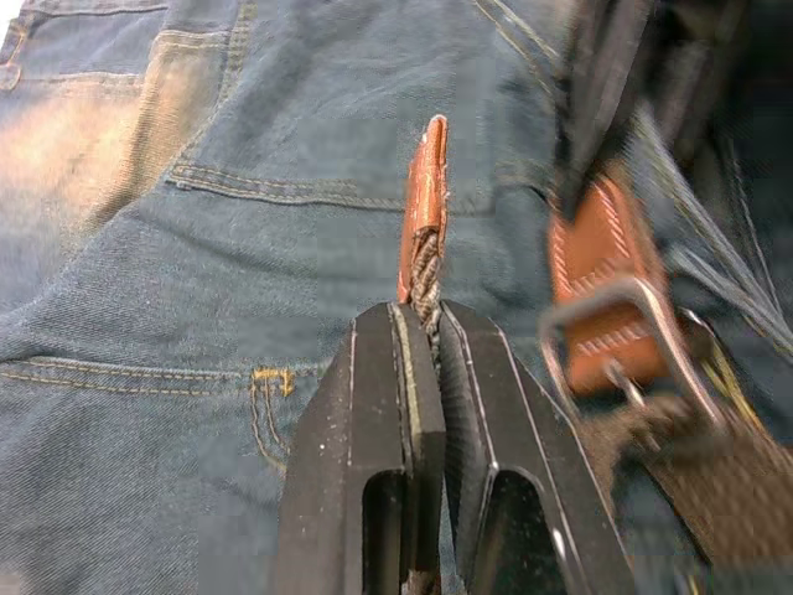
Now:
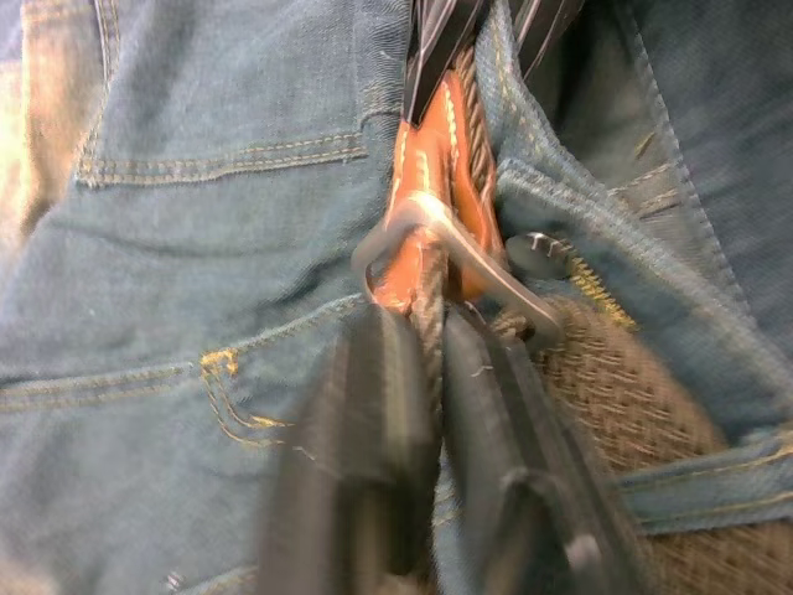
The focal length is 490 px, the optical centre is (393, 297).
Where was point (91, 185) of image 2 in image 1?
[178, 185]
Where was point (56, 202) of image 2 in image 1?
[141, 196]
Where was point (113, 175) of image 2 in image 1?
[202, 180]
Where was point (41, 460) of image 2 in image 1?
[50, 444]
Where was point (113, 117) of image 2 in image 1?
[216, 130]
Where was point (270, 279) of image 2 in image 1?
[341, 306]
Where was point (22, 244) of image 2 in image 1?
[98, 227]
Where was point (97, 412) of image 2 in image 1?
[124, 405]
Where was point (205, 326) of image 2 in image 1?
[262, 340]
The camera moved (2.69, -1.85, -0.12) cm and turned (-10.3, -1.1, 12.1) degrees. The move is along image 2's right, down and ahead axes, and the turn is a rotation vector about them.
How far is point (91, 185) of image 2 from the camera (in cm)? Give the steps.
Same point in image 1: (178, 185)
Lens distortion: small
With the camera's turn undone = (178, 185) rotated by (10.3, 1.1, -12.1) degrees = (150, 140)
Shift in x = 150 - 91 = 59 px
Pixels from centre = 150 - 393 = -243 px
Depth = (focal length * move right - pixels from centre * move ahead) / shift = (490 * 2.69 - (-243) * (-0.12)) / 59 = (1318.1 - 29.16) / 59 = 1288.94 / 59 = 21.8 cm
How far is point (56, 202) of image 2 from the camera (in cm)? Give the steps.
Same point in image 1: (141, 196)
Lens distortion: small
With the camera's turn undone = (141, 196) rotated by (10.3, 1.1, -12.1) degrees = (116, 159)
Shift in x = 116 - 56 = 60 px
Pixels from centre = 116 - 393 = -277 px
Depth = (focal length * move right - pixels from centre * move ahead) / shift = (490 * 2.69 - (-277) * (-0.12)) / 60 = (1318.1 - 33.24) / 60 = 1284.86 / 60 = 21.4 cm
